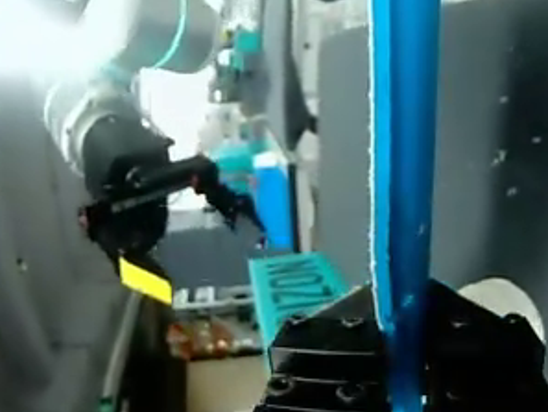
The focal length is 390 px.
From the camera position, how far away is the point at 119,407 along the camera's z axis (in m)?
3.35

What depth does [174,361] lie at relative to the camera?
4.14m

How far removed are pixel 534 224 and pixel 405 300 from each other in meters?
0.16

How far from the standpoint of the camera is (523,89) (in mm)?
183

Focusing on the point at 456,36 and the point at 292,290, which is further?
the point at 292,290

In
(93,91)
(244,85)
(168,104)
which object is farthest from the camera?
(168,104)

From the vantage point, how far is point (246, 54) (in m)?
2.17

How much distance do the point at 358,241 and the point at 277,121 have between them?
108.7cm

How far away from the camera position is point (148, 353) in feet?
13.99

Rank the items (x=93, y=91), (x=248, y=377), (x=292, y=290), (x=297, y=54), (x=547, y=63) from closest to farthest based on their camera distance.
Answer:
(x=547, y=63) < (x=93, y=91) < (x=292, y=290) < (x=297, y=54) < (x=248, y=377)

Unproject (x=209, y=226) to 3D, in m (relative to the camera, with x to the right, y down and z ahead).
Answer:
(-0.319, 0.103, 1.898)

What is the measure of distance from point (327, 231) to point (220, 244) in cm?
123.1

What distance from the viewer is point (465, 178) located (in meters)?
0.26

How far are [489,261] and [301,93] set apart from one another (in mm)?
1146

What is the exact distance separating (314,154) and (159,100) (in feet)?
13.84

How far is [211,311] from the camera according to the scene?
12.942 ft

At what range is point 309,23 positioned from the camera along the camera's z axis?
1.31 metres

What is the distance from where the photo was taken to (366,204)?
0.50 m

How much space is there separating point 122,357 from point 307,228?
336.0 cm

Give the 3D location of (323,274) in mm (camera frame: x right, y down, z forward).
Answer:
(89, 128, 728)

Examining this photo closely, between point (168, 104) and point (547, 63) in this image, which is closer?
point (547, 63)

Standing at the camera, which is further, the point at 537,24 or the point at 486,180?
the point at 486,180

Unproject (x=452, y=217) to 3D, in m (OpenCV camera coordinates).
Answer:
(0.139, 0.011, 0.285)
